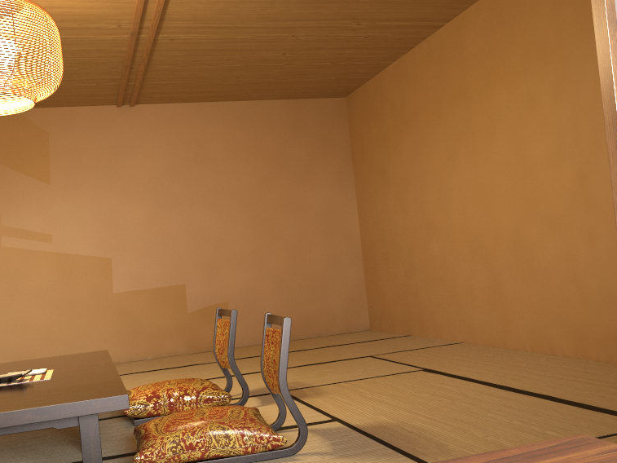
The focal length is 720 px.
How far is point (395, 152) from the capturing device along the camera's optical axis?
6.74 metres

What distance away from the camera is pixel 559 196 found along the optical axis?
4555 mm

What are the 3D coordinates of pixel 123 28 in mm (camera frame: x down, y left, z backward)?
(-1397, 1278, -5009)

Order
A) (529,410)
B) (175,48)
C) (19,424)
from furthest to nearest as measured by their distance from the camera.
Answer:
(175,48)
(529,410)
(19,424)

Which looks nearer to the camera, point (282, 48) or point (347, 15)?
point (347, 15)

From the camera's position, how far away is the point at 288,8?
498 cm

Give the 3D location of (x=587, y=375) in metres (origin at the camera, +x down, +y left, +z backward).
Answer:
(0.78, -1.50, -3.91)

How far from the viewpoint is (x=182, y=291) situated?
7.11 metres

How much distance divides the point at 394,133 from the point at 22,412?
16.2 ft

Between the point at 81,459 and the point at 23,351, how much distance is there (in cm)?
390

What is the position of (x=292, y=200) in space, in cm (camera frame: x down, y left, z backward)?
(-32, 17, -753)

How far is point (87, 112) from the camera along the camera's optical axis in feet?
22.9

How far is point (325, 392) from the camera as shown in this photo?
417 centimetres

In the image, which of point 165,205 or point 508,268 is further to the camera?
point 165,205

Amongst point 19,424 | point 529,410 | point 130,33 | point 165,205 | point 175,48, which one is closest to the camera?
point 19,424

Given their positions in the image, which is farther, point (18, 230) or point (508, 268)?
point (18, 230)

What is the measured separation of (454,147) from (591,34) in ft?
5.48

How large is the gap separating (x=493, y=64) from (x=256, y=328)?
3.56 m

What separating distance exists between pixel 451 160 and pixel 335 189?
208 cm

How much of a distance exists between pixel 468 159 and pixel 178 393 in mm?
2943

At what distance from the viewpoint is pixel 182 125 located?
7.25 m

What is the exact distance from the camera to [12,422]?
2365 millimetres

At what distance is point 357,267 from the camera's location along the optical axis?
25.2 feet
